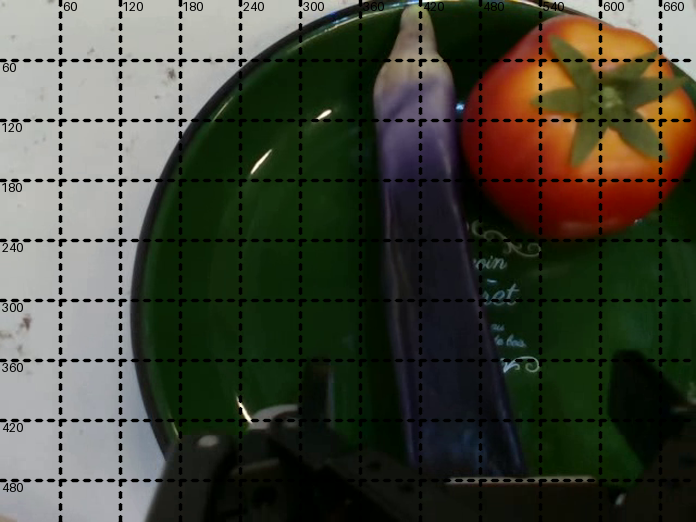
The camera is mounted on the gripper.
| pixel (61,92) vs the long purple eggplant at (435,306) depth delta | 61mm |
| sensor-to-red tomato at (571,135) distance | 203mm |
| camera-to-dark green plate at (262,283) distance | 249mm |
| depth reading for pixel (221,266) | 247mm |
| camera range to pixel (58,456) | 237mm |
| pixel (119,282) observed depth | 254mm |
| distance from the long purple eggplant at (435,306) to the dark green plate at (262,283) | 71mm |
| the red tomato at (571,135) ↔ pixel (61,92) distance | 203mm |
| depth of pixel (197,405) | 222mm |
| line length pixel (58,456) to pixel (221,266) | 88mm |
